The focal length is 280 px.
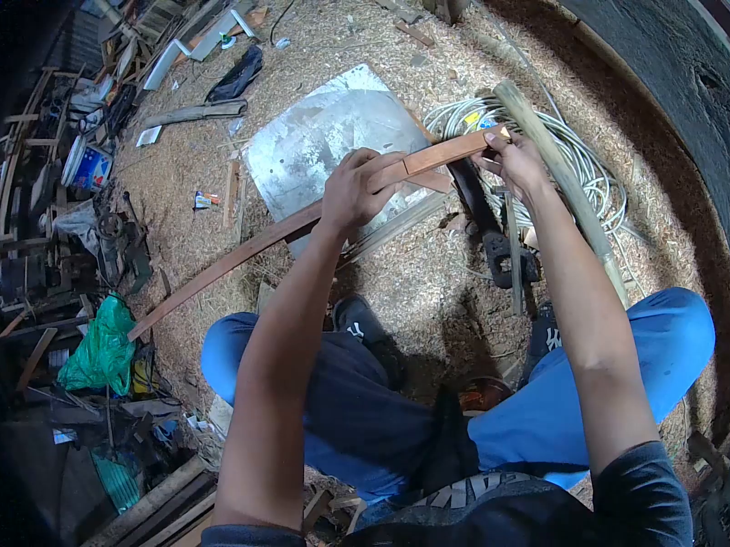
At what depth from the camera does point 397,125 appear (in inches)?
17.53

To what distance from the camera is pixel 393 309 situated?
0.700 meters

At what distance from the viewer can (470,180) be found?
0.545m

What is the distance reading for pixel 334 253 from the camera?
0.386 metres

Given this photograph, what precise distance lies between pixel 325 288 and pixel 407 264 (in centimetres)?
32.9

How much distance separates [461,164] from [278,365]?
0.513m

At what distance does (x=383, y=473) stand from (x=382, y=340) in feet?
1.191

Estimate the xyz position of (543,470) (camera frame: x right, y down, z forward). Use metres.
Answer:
(0.246, 0.287, 0.268)

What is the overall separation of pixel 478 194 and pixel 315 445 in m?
0.557

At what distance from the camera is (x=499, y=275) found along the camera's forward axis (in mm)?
567

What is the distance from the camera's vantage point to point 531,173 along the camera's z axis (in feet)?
1.043

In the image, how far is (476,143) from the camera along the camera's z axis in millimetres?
387

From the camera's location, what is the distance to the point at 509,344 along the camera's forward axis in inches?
23.38

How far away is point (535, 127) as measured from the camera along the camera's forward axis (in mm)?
435

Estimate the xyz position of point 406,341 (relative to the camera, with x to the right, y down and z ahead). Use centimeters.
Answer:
(10.2, 17.3, 69.7)

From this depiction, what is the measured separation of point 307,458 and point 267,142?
554 mm

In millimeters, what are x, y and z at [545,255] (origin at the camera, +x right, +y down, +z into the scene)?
(227, -24, 304)
